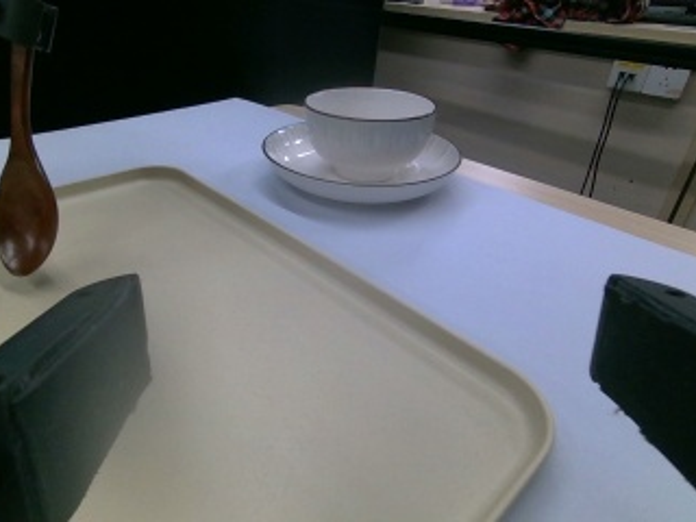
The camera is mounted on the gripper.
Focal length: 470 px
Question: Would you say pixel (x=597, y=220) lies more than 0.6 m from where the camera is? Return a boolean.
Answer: false

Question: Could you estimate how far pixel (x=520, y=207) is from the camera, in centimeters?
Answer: 41 cm

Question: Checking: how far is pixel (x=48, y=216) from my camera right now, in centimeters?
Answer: 26 cm

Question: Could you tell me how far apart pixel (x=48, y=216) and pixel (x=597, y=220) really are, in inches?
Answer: 18 in

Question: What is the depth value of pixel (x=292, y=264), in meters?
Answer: 0.31 m

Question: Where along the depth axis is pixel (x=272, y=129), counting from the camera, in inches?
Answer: 22 in

